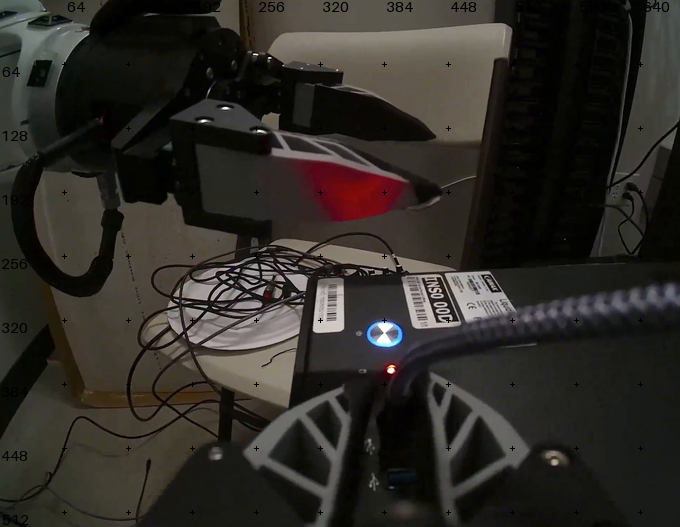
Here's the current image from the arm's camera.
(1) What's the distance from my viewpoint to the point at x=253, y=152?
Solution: Approximately 12.7 cm
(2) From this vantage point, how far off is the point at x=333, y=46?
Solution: Approximately 68.2 cm
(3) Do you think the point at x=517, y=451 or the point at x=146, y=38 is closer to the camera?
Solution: The point at x=517, y=451
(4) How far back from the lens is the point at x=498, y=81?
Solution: Approximately 51.7 cm
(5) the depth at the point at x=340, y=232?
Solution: Approximately 110.0 cm
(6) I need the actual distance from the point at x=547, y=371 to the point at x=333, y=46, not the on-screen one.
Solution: Approximately 73.1 cm
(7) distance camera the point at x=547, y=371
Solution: Approximately 13.9 cm
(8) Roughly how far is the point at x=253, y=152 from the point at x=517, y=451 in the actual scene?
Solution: Approximately 12.2 cm
